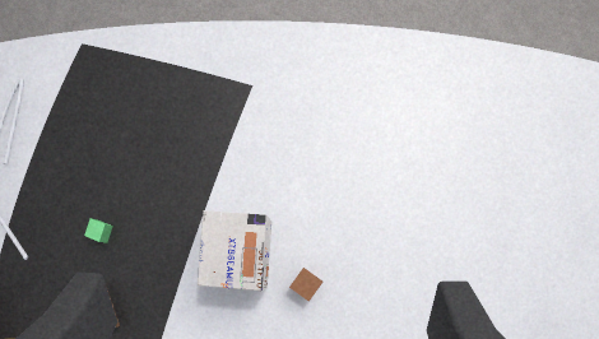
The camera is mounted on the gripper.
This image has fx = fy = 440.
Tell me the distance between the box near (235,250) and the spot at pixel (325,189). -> Roughly 11.1cm.
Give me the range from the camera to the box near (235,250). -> That's 35.0cm.
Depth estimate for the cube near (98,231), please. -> It's about 39.3cm away.
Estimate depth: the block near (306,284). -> Somewhere near 37.4cm.
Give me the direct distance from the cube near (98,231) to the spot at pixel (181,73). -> 18.3cm or so.
